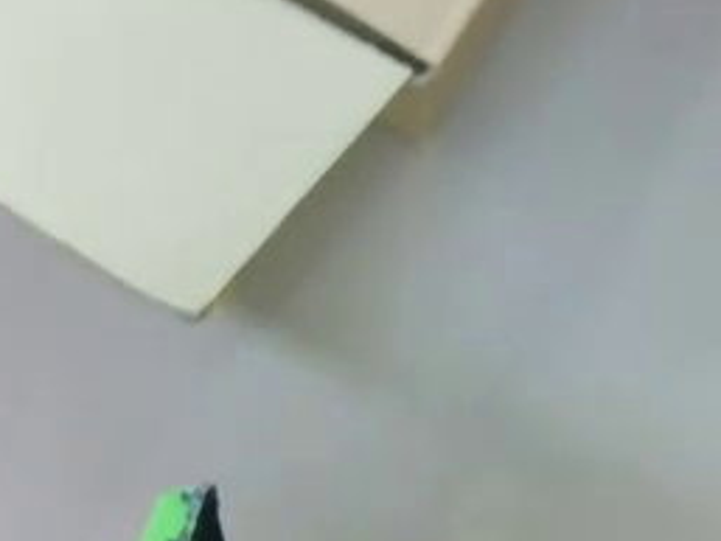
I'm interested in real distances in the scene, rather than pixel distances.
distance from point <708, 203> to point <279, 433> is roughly 19 cm
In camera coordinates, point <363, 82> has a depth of 29 cm.
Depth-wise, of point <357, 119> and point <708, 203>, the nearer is point <357, 119>.
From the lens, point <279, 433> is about 40 cm away.
